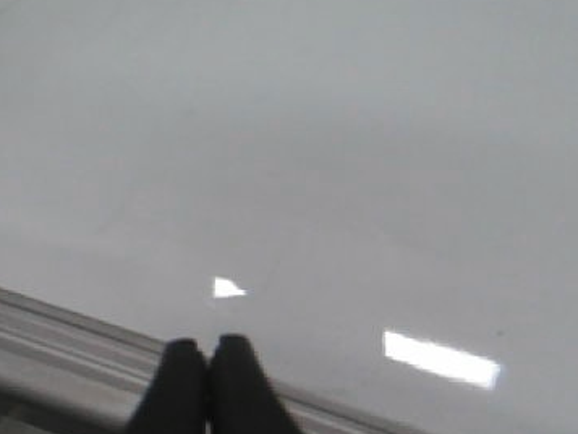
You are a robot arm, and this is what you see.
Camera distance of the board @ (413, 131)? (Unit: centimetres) 17 centimetres
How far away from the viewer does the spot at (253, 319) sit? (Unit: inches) 7 inches
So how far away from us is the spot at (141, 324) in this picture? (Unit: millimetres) 166 millimetres
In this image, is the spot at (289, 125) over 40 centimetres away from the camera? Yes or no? no
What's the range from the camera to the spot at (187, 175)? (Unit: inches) 7 inches
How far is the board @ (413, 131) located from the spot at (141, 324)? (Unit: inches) 3 inches
